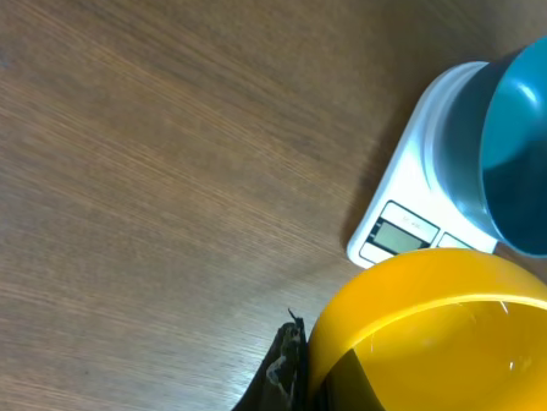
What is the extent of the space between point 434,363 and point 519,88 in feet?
1.044

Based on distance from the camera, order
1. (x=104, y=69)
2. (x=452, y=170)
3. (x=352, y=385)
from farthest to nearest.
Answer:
(x=452, y=170), (x=104, y=69), (x=352, y=385)

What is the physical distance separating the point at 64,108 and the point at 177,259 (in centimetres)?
12.2

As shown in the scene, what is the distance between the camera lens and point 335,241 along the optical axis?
33.9 centimetres

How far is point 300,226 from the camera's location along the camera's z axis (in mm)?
326

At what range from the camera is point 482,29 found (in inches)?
14.21

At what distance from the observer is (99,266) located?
0.280 m

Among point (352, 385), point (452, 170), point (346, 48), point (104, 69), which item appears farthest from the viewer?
point (346, 48)

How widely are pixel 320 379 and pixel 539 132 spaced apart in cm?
37.5

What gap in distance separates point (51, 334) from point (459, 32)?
410 mm

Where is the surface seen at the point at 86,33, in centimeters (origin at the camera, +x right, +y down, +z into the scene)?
(-11.4, -10.6, 25.7)

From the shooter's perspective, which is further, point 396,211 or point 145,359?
point 396,211

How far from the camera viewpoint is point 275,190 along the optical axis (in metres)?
0.314

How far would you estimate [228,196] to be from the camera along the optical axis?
0.993 feet

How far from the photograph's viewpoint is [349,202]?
338 millimetres

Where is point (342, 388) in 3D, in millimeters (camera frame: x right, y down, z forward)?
(11, 30, 63)

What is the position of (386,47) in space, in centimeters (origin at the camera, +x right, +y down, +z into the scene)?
(9.6, -13.5, 32.8)

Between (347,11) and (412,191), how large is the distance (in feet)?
0.514

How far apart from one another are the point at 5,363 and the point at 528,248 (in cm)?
37.5

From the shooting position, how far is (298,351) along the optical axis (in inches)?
3.06

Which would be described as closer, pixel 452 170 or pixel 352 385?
pixel 352 385

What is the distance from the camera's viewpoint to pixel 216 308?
0.313m

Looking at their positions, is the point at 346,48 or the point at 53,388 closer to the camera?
the point at 53,388
